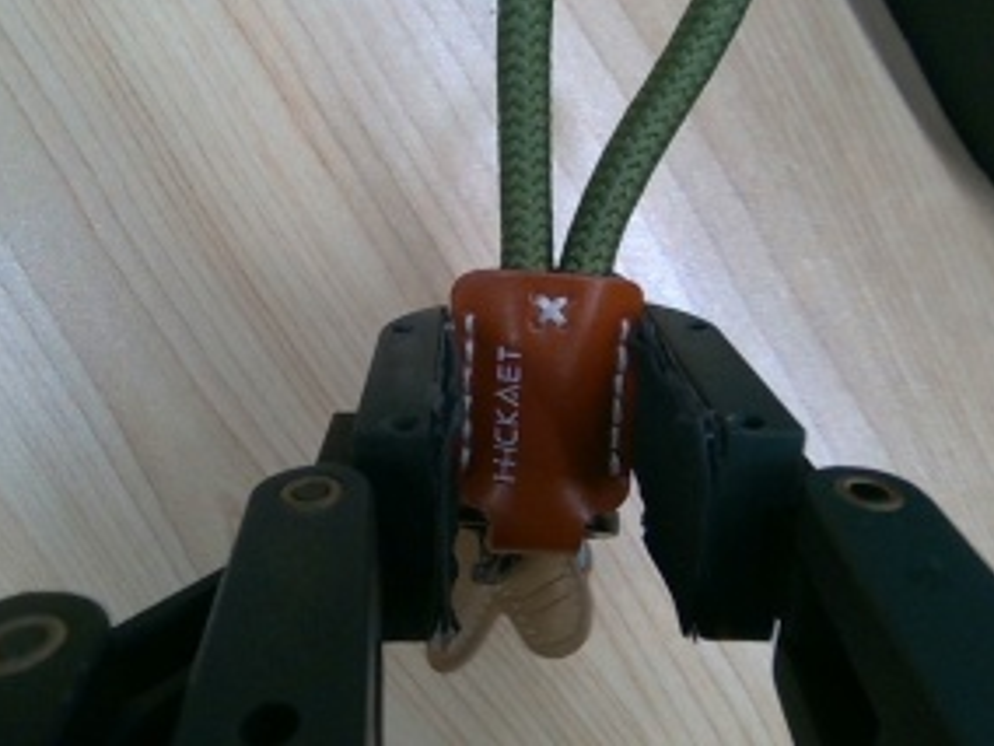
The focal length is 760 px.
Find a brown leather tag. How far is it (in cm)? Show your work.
Pixel: (544, 323)
Opposite edges: (547, 274), (547, 548)
Size in the image = 548 − 274 = 274 px
Actual size ≈ 3.1 cm
Depth = focal length × actual size / size in the image = 760 × 3.1 / 274 = 8.6 cm
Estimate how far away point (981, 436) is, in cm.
17.5
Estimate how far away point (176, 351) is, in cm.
16.3
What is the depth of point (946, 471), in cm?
17.5
